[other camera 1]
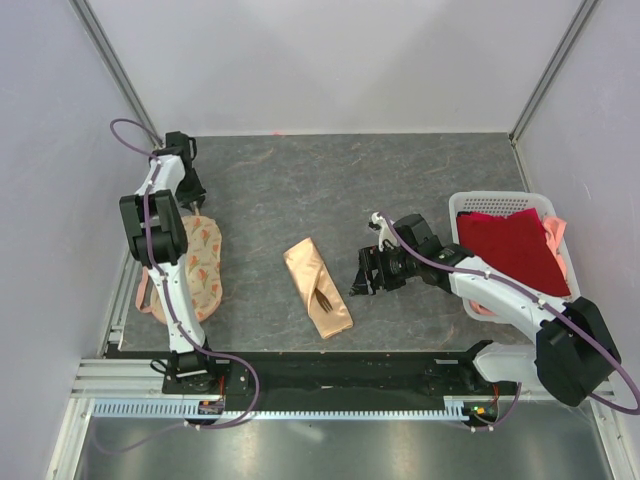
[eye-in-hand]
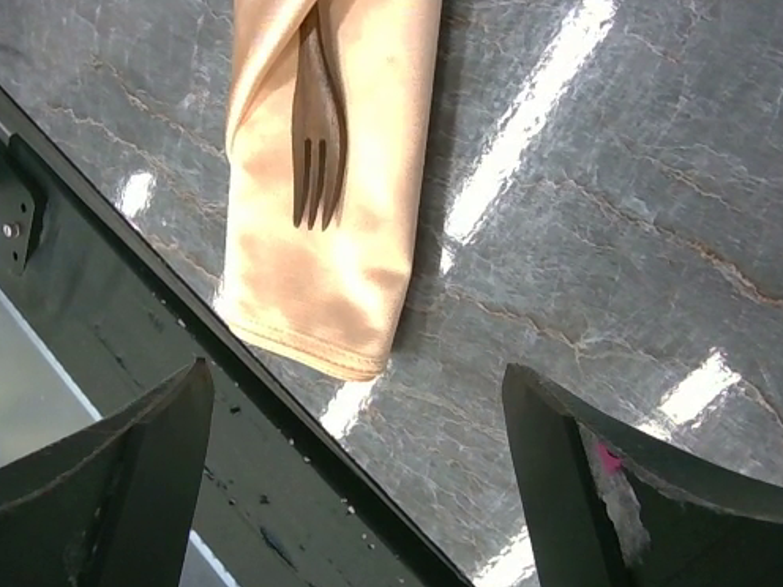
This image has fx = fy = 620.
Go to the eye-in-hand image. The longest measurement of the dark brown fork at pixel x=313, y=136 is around 79 millimetres.
